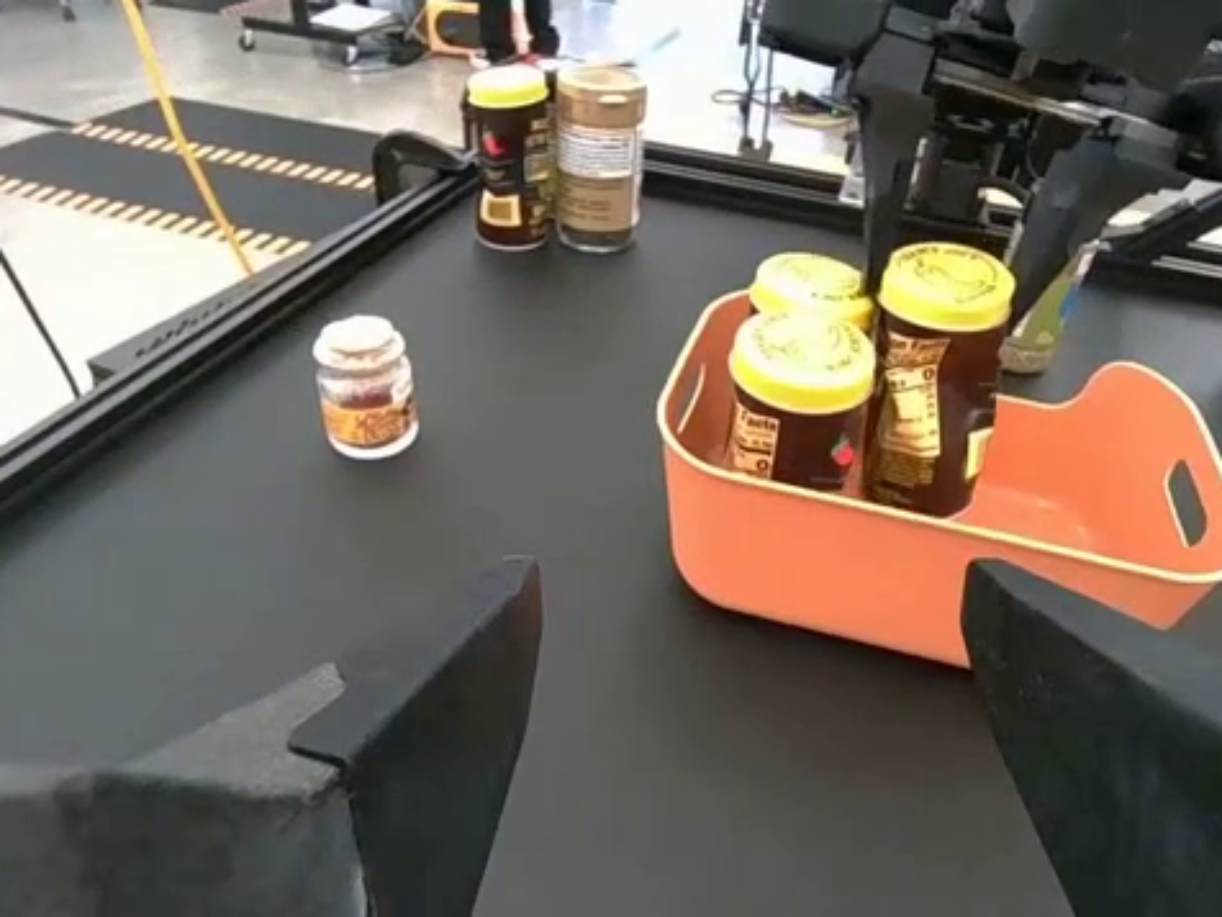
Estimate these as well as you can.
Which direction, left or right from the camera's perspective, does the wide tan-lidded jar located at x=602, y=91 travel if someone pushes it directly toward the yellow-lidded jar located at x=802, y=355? Right.
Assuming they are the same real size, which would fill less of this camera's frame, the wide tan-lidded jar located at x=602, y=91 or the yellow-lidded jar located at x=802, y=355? The wide tan-lidded jar.
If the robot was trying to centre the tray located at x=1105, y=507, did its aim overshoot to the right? No.
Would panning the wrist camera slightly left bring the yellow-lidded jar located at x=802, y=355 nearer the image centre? No.
